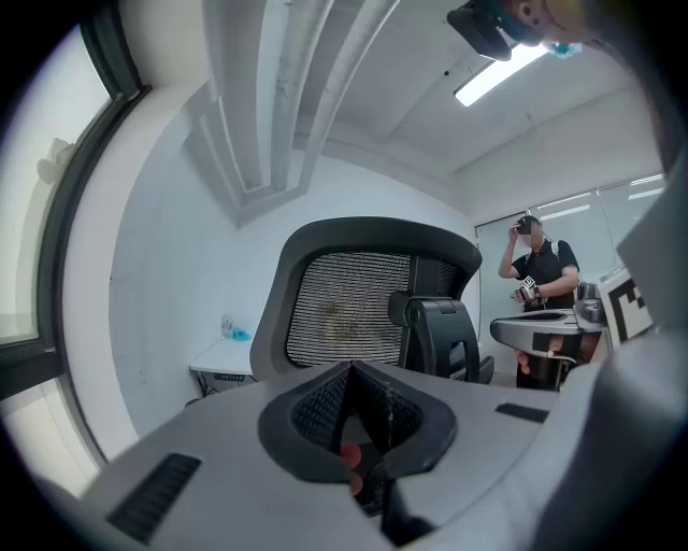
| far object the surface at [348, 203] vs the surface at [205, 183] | The surface at [348, 203]. |
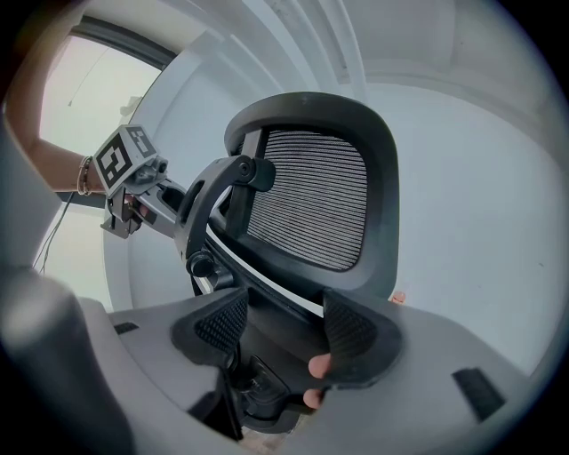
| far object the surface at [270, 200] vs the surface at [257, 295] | The surface at [270, 200]. |
